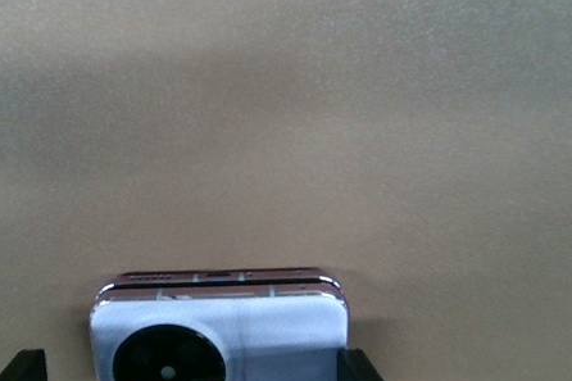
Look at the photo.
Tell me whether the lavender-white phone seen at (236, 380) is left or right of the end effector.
It's right for the lavender-white phone seen at (236, 380).

